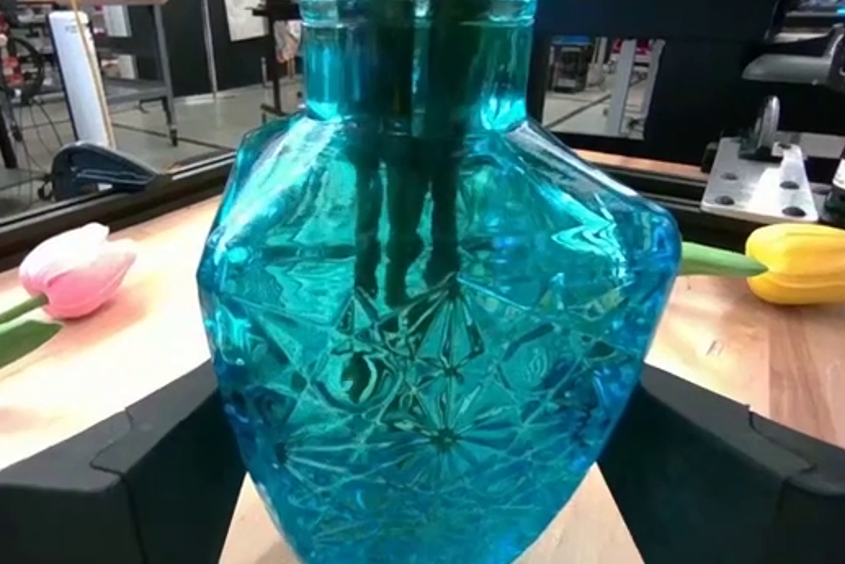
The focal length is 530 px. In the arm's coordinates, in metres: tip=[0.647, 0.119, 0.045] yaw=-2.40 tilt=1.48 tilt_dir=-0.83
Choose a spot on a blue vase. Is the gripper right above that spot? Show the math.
Blue vase: pixel (435, 286)
Where the gripper would land: (408, 534)
Gap right in the picture ≈ -0.003 m
Gap up in the picture ≈ -0.027 m (measured in the arm's xy plane; from this camera angle, the point appears above the landing spot)
Picture right, in the arm's axes = (cos(yaw), sin(yaw)) = (cos(-2.40), sin(-2.40)) = (-0.737, -0.675)
Picture up, in the arm's axes = (-sin(yaw), cos(yaw)) = (0.675, -0.737)
Move = gap right · picture right + gap up · picture up = -0.003 · (-0.737, -0.675) + (-0.027) · (0.675, -0.737) = (-0.016, 0.022) m
New position = tip + move = (0.647, 0.119) + (-0.016, 0.022) = (0.631, 0.141) m
Length of the move = √((-0.016)² + 0.022²) = 0.027 m
Lined up (within 0.02 m)? 0.027 ≥ 0.02, so no
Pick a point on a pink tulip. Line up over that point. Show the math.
Pink tulip: pixel (77, 270)
Where the gripper would land: (408, 534)
Gap right in the picture ≈ -0.130 m
Gap up in the picture ≈ 0.101 m
Picture right, in the arm's axes = (cos(yaw), sin(yaw)) = (cos(-2.40), sin(-2.40)) = (-0.737, -0.675)
Picture up, in the arm's axes = (-sin(yaw), cos(yaw)) = (0.675, -0.737)
Move = gap right · picture right + gap up · picture up = -0.130 · (-0.737, -0.675) + 0.101 · (0.675, -0.737) = (0.164, 0.013) m
New position = tip + move = (0.647, 0.119) + (0.164, 0.013) = (0.811, 0.132) m
Length of the move = √(0.164² + 0.013²) = 0.165 m
Lined up before the move (within 0.02 m)? 0.165 ≥ 0.02, so no
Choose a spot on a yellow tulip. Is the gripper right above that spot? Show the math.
Yellow tulip: pixel (813, 262)
Where the gripper would land: (408, 534)
Gap right in the picture ≈ 0.172 m
Gap up in the picture ≈ 0.107 m
Picture right, in the arm's axes = (cos(yaw), sin(yaw)) = (cos(-2.40), sin(-2.40)) = (-0.737, -0.675)
Picture up, in the arm's axes = (-sin(yaw), cos(yaw)) = (0.675, -0.737)
Move = gap right · picture right + gap up · picture up = 0.172 · (-0.737, -0.675) + 0.107 · (0.675, -0.737) = (-0.055, -0.195) m
New position = tip + move = (0.647, 0.119) + (-0.055, -0.195) = (0.592, -0.076) m
Length of the move = √((-0.055)² + (-0.195)²) = 0.203 m
Lined up (within 0.02 m)? 0.203 ≥ 0.02, so no
